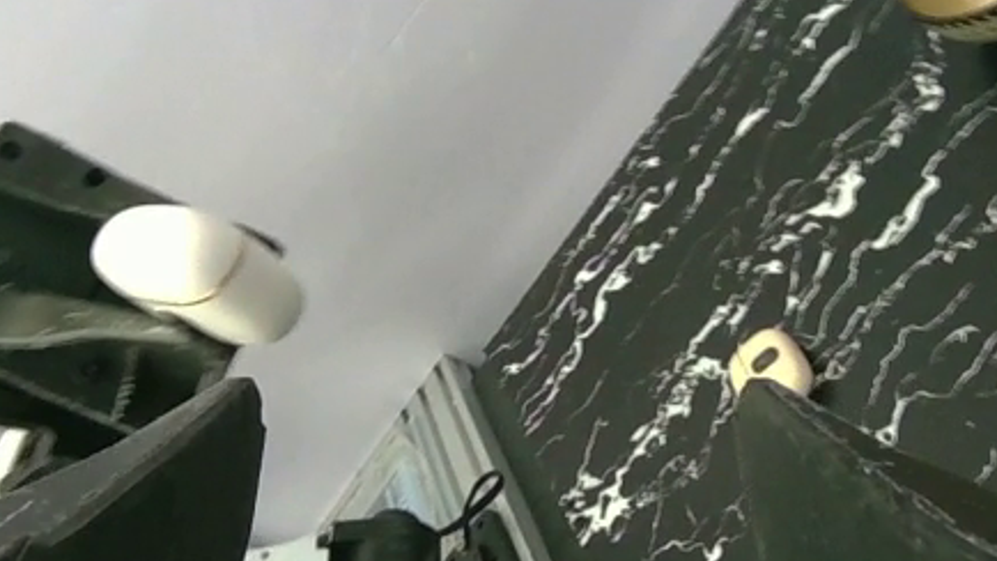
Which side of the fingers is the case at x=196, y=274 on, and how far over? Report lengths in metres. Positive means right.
-0.069
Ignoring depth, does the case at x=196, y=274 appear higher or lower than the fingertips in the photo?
higher
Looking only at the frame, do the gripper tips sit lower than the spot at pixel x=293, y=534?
no
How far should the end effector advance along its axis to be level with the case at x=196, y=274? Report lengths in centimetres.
5.2
